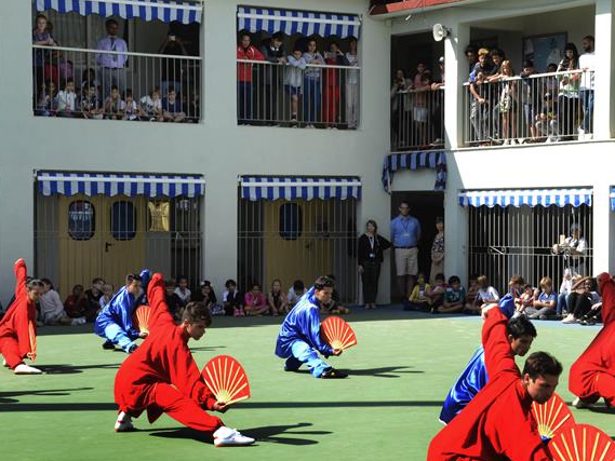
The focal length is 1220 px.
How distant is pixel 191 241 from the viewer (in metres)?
24.5

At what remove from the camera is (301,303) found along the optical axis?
14430 mm

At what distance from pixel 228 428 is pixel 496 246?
1535 centimetres

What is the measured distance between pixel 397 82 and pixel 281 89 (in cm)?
272

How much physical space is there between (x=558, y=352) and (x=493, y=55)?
31.3 feet

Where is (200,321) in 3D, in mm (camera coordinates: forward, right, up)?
(10007, -872, -741)

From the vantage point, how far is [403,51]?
27.7 meters

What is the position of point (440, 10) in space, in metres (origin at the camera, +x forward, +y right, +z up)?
(24.92, 2.73, 4.53)

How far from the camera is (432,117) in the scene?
25.8 meters

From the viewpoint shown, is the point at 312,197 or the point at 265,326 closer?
the point at 265,326

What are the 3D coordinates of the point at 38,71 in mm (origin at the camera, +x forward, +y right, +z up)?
(22584, -4911, 2904)

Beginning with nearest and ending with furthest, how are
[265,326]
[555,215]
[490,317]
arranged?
[490,317] → [265,326] → [555,215]

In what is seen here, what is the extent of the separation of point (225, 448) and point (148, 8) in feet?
49.3

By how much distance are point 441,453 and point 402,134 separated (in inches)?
732

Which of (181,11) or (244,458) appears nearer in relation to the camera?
(244,458)

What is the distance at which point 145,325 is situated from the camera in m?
17.3

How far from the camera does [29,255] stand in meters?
22.3

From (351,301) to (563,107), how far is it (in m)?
6.13

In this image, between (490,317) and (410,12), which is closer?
(490,317)

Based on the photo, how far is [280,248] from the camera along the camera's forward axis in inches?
1012

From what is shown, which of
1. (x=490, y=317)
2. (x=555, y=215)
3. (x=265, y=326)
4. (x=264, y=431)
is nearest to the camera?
(x=490, y=317)

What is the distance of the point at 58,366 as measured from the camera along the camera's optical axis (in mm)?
15379

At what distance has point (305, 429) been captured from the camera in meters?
10.7
